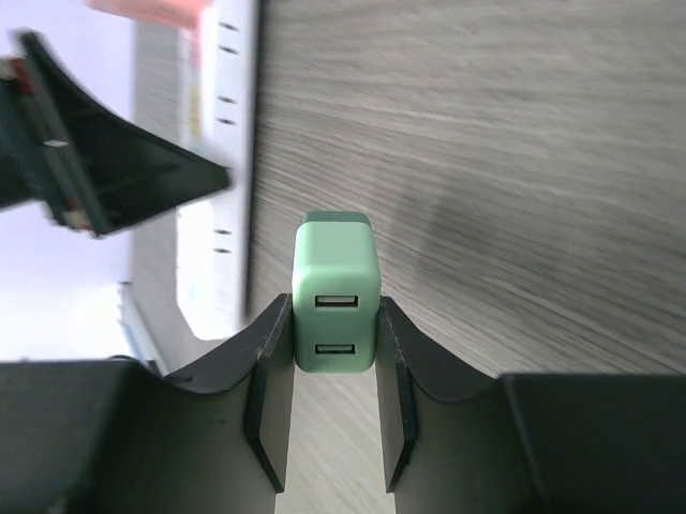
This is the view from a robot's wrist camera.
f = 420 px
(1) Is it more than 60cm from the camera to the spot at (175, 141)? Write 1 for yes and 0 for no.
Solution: 0
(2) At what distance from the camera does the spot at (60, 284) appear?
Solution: About 65.3cm from the camera.
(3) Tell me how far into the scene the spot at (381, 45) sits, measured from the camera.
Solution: Roughly 18.7cm.
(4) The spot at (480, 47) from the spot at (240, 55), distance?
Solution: About 16.1cm apart.
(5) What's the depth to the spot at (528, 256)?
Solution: 13.9cm or so.
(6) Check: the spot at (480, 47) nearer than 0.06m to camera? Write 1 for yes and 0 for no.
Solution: 0
